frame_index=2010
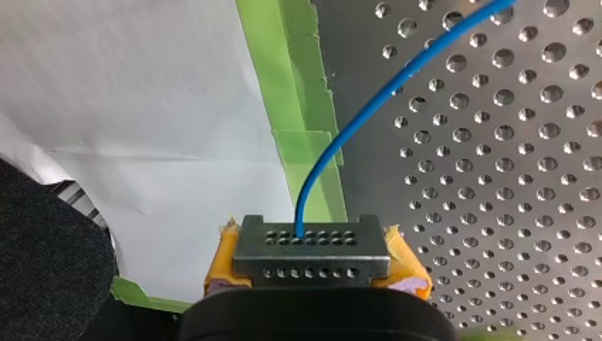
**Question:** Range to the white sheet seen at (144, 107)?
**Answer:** 31.1 centimetres

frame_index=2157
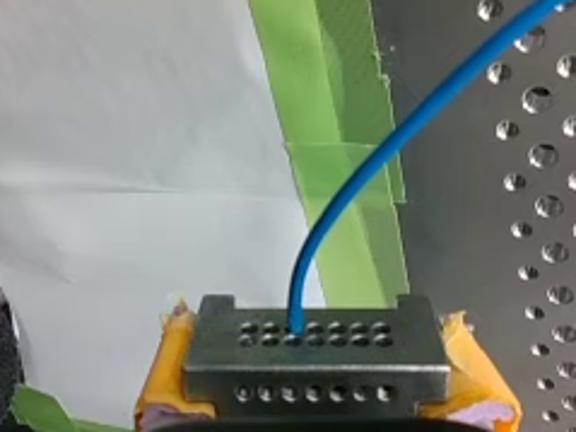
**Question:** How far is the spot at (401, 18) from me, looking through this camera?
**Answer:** 22.2 centimetres

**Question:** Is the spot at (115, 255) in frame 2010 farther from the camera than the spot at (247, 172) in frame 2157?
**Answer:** Yes

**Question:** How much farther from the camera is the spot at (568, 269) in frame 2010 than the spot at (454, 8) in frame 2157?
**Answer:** 4.4 centimetres

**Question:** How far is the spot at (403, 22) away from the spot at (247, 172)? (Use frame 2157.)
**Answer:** 9.5 centimetres

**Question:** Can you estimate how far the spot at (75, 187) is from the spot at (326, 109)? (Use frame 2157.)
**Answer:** 15.9 centimetres

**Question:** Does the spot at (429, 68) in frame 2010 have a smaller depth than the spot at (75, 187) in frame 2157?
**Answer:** Yes

